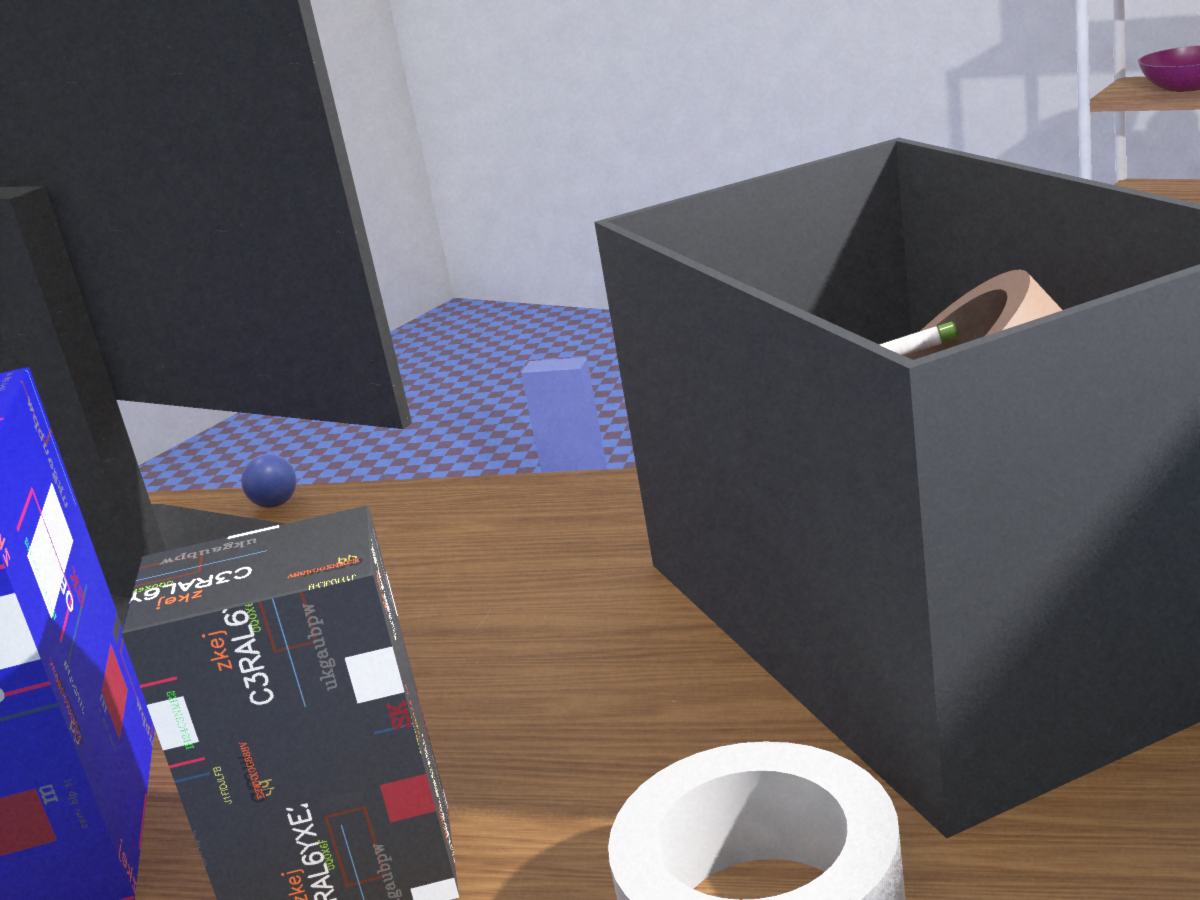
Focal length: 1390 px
The box located at (292,714) is how far from the camera?
Answer:
Looks like 56.7 centimeters.
Which object lies further away from the lens, the point at (139,712) or the ball located at (268,480)?
Answer:
The ball located at (268,480) is more distant.
Tell me how far into the scene the point at (217,697) sits, measured from the camera.
Answer:
Its depth is about 55.8 centimeters.
Depth reading at the point at (1188,330)?
Answer:
56.0 centimeters, roughly.
Is the point at (281,108) at less than 100 centimeters from the camera? Yes or no?
Answer:
yes
Compare the depth of the point at (993,141) and the point at (707,776); which is closer to the camera?
Answer:
The point at (707,776) is closer to the camera.
Range to the point at (301,710)?
Answer:
It's 56.7 centimeters away.
